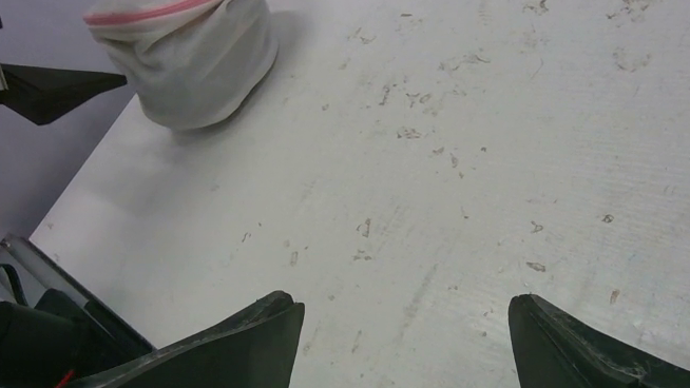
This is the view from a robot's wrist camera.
Which side of centre, left or right, is the only one the bag @ column 190, row 45 is absent from? Answer: right
Of right or left, which half of the picture contains the bag @ column 190, row 45? Answer: left
